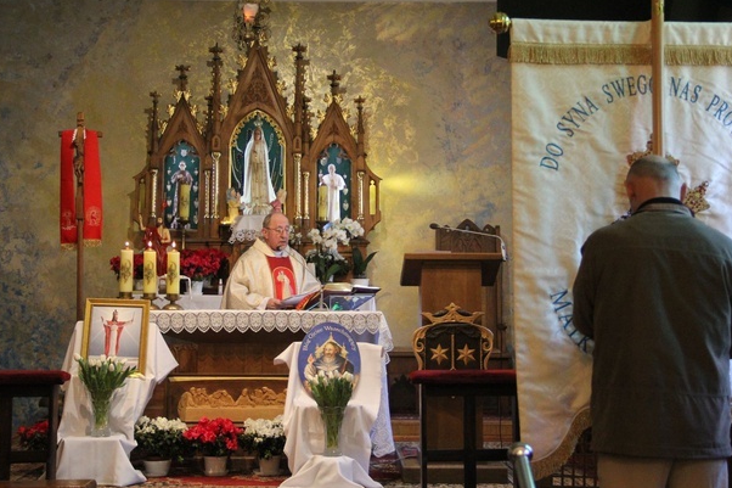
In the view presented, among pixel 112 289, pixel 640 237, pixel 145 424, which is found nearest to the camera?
pixel 640 237

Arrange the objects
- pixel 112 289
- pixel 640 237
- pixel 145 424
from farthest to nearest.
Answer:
1. pixel 112 289
2. pixel 145 424
3. pixel 640 237

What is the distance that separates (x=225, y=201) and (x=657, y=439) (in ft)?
25.7

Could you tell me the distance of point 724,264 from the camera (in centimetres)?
370

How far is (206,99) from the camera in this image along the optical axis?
443 inches

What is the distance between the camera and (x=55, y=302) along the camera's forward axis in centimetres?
1119

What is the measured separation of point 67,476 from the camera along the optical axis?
278 inches

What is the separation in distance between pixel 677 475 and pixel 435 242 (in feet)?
25.4

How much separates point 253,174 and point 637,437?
25.6 feet

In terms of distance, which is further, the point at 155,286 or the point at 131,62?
the point at 131,62

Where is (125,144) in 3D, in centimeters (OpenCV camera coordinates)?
(-256, -106, 1135)

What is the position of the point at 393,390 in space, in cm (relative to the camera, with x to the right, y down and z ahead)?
(28, 149, 1093)

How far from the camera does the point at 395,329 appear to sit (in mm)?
11438

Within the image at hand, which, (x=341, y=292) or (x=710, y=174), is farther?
(x=341, y=292)

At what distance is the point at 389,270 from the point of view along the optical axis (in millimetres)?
11418

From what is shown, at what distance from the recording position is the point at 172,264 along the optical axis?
324 inches

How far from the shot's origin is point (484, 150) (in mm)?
11548

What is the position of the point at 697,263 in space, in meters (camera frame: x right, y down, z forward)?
(1.14, 0.07, 3.69)

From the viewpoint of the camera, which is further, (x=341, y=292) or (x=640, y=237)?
(x=341, y=292)

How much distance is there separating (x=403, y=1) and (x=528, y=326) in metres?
8.09

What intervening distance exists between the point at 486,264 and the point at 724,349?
12.5 ft

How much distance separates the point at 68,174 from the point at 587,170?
18.6ft

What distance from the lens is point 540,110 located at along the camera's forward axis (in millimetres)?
4341
